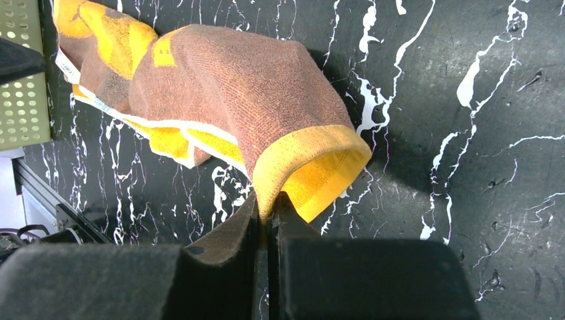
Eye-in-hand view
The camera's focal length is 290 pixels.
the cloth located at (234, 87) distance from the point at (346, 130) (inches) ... 2.6
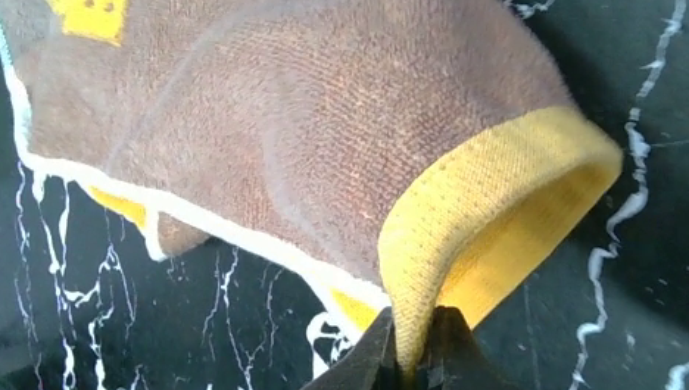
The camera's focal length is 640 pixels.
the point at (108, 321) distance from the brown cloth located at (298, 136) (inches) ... 9.9
